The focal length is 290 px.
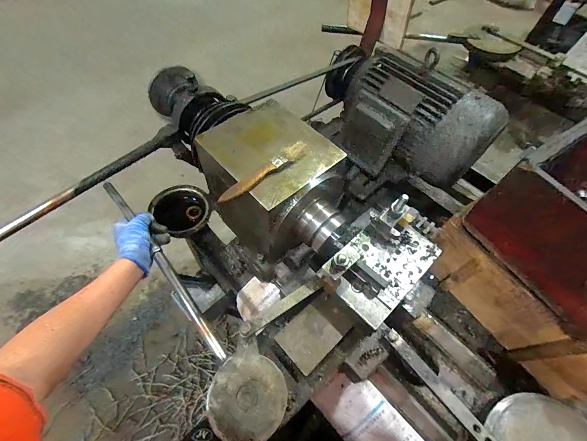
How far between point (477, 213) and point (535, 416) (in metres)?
0.298

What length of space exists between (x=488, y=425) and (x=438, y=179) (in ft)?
1.350

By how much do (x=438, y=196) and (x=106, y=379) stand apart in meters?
1.369

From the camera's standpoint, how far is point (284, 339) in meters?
0.408

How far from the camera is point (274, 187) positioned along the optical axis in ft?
1.263

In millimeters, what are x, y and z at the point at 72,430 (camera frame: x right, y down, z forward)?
(-797, 758, 1035)

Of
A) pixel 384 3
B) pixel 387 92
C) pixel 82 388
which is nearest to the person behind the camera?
pixel 387 92

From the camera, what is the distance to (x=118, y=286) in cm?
42.6

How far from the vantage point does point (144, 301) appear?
128.7 centimetres

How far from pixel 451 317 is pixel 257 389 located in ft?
1.515

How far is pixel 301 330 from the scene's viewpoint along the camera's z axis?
418mm

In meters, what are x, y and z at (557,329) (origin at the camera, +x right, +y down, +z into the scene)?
(0.419, 0.174, 0.456)

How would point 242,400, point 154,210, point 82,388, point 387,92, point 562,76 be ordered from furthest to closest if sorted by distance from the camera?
point 82,388 → point 562,76 → point 154,210 → point 387,92 → point 242,400

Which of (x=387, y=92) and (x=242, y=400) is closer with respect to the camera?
(x=242, y=400)

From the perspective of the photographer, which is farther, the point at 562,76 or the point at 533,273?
the point at 562,76

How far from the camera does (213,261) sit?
0.685m

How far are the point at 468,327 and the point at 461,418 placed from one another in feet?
0.826

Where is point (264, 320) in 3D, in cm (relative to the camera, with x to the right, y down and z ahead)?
(-4.1, 14.2, 40.9)

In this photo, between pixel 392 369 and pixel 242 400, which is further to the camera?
pixel 392 369

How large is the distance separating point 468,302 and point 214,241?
0.562 meters

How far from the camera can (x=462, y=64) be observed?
43.59 inches

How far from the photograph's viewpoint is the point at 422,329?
0.477 m

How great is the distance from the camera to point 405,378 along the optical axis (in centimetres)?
43.9
